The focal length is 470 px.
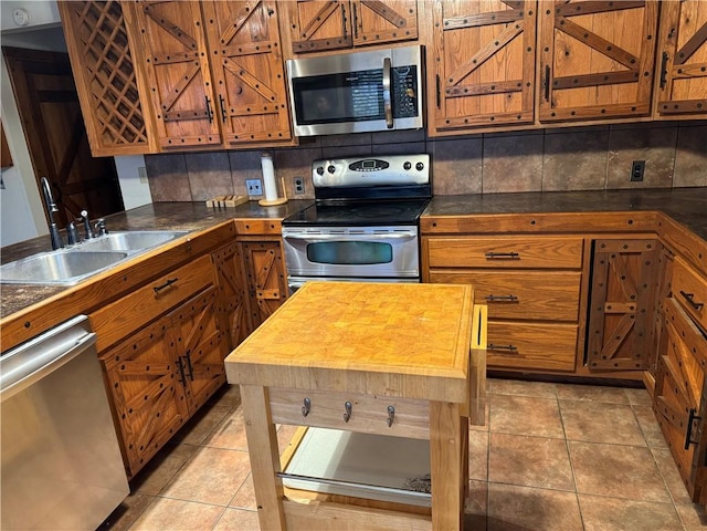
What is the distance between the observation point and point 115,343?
1758mm

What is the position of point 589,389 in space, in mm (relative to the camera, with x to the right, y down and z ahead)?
(1216, 641, 2418)

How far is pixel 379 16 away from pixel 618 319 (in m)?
1.91

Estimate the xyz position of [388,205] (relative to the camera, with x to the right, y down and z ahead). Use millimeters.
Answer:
(202, -350, 2725)

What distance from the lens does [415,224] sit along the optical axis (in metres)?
2.32

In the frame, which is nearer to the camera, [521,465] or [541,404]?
[521,465]

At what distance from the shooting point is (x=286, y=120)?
263 centimetres

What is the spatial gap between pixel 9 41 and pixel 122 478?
340cm

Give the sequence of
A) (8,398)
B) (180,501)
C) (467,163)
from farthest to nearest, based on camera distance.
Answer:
1. (467,163)
2. (180,501)
3. (8,398)

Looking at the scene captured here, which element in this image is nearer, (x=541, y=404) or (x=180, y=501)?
(x=180, y=501)

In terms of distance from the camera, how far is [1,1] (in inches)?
118

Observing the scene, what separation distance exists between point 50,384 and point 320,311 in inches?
35.1

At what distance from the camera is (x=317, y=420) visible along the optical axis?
45.5 inches

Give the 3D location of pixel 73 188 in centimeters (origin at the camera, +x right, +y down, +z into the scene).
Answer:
(-244, -67, 408)

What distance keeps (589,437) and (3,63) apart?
14.6 ft

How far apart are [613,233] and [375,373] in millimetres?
1659

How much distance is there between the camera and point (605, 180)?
2619mm

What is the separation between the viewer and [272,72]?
2576mm

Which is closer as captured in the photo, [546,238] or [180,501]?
[180,501]

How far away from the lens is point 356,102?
99.0 inches

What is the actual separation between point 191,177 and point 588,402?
2768 mm

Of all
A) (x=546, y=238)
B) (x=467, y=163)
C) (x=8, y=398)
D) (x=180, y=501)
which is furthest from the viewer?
(x=467, y=163)

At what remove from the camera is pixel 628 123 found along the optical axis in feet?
8.00
